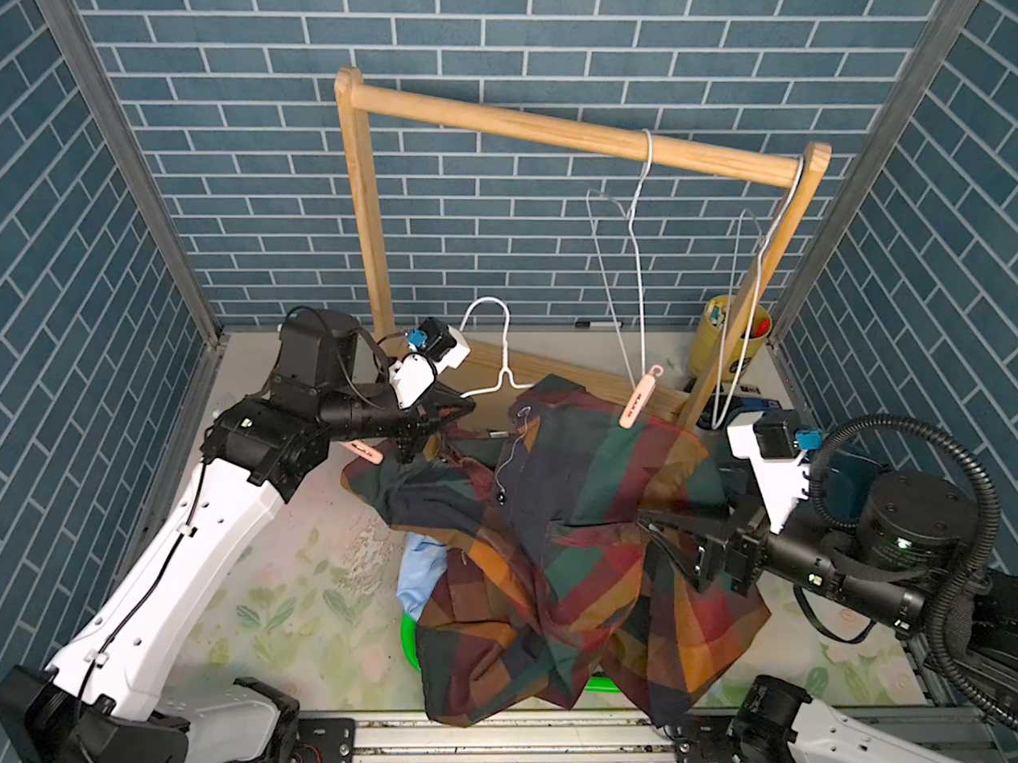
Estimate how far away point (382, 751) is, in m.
0.766
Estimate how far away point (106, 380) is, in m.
0.924
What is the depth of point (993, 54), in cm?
76.0
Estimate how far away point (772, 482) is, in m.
0.462
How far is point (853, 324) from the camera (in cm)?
103.2
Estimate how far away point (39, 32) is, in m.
0.783
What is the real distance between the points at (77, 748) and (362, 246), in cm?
64.9
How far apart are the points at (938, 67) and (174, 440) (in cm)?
137.6
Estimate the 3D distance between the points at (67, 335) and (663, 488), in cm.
80.8
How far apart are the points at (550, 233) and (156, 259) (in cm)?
71.9
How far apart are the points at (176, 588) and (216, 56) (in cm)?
77.4
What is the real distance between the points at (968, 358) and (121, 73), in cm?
125.7
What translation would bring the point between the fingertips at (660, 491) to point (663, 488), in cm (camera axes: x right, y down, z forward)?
1.7, 0.5, 4.7
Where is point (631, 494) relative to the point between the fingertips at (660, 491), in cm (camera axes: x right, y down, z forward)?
-1.4, 1.3, 5.3
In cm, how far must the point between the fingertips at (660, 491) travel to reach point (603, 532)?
8.8
